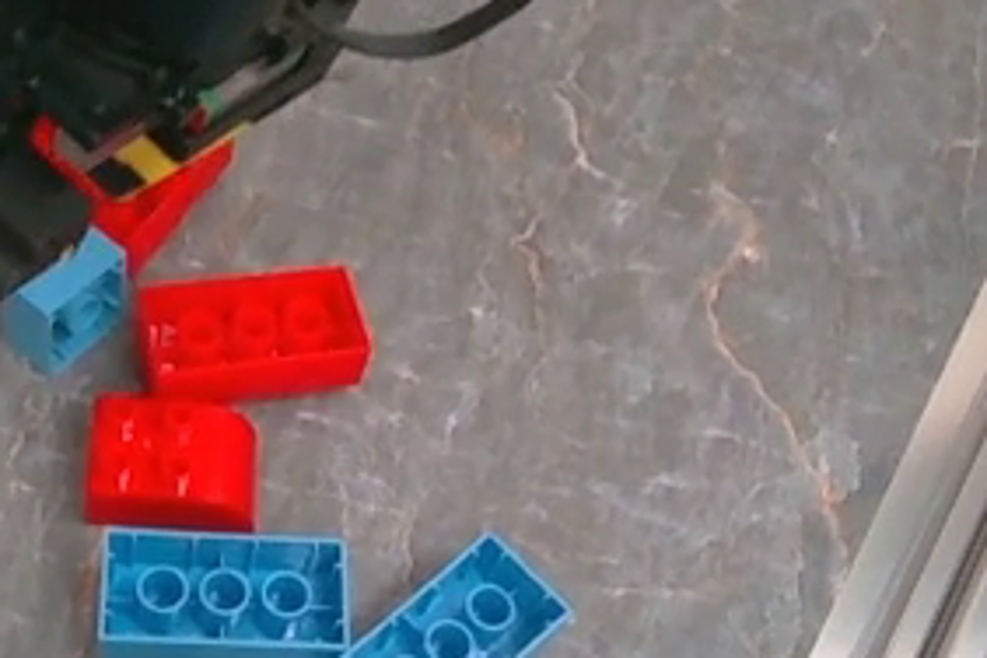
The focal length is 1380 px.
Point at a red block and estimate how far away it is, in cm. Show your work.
Position in the image: (285, 330)
Edges: (140, 348), (366, 326)
Size in pixels = sqrt((366 - 140)^2 + (348 - 326)^2) = 227 px
True size: about 6.7 cm
Distance from the camera = focal length * true size / size in pixels = 1380 * 6.7 / 227 = 40.7 cm
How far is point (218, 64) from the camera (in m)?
0.292
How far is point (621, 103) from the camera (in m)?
0.502
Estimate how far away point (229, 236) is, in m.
0.444
